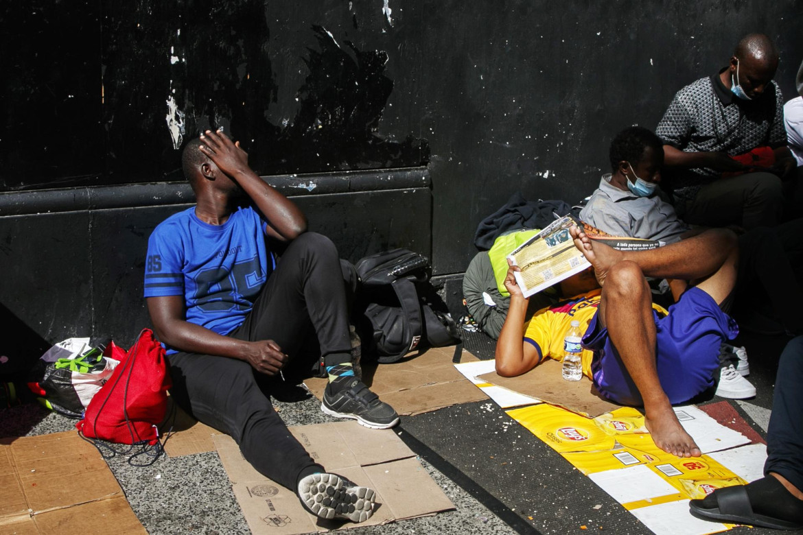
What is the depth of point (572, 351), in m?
3.973
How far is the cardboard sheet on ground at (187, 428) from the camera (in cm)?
335.9
